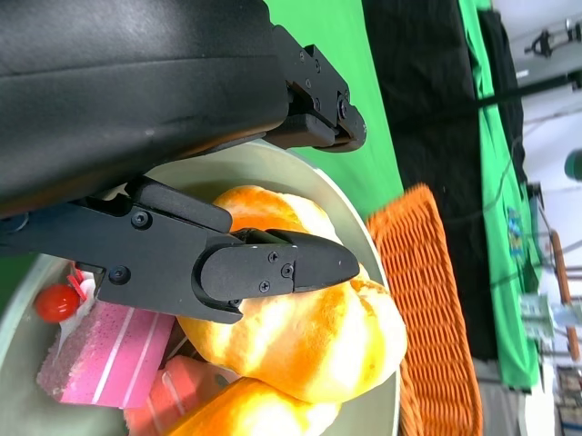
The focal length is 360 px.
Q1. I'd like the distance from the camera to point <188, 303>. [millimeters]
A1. Maybe 99 mm.

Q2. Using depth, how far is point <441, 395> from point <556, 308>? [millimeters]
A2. approx 567 mm

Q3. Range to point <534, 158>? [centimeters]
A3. Its depth is about 153.2 cm.

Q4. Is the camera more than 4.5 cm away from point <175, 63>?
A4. yep

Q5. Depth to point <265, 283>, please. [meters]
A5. Maybe 0.115 m.

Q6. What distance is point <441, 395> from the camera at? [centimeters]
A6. Approximately 41.3 cm.

